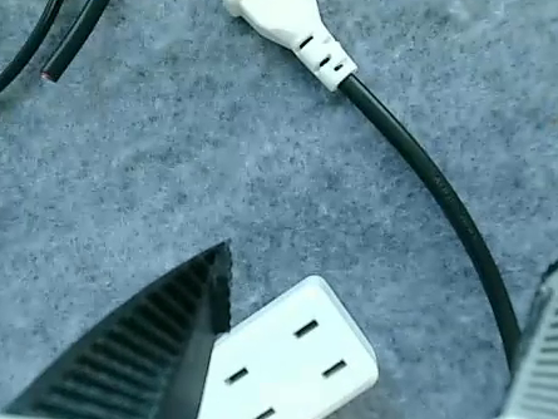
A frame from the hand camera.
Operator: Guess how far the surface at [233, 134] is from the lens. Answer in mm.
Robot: approx. 162 mm
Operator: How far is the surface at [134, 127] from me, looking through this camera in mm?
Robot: approx. 166 mm
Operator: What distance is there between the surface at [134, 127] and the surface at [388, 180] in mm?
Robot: approx. 75 mm
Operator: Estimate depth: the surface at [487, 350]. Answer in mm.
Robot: approx. 156 mm
